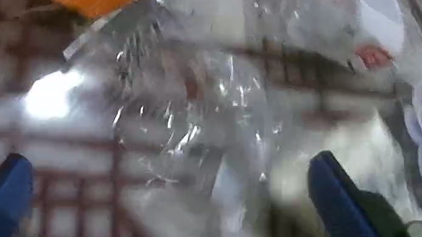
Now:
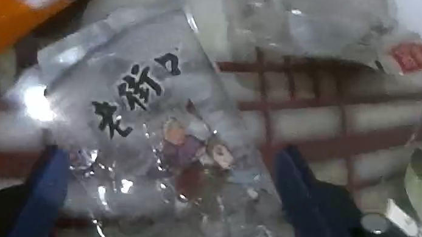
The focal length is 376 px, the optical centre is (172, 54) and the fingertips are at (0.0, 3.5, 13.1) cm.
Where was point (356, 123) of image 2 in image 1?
[330, 105]
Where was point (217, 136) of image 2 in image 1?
[233, 101]
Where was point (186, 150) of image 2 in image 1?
[212, 108]
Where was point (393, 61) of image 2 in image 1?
[359, 59]
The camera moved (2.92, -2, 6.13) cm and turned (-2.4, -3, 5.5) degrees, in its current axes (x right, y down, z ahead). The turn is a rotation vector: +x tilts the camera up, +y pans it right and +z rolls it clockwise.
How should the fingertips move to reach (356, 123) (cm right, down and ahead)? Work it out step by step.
Same point in image 1: (330, 105)
Lens distortion: noticeable, but triangulation still works here
Without the rotation = (330, 105) rotated by (2.4, 3, -5.5) degrees = (357, 73)
Parallax in y = 73 - 123 = -50 px
Pixels from centre = 73 - 54 = 19 px
Depth = (focal length * move down - pixels from centre * move ahead) / parallax = (376 * (-2) - 19 * 6.13) / (-50) = (-752 - 116.47) / (-50) = -868.47 / (-50) = 17.4 cm
Right of the camera: about 9.4 cm
Down from the camera: about 3.6 cm
Offset = (right, down, depth) - fingertips = (9.4, 3.6, 17.4) - (0.0, 3.5, 13.1) = (9.4, 0.1, 4.3) cm
Between the fingers? no
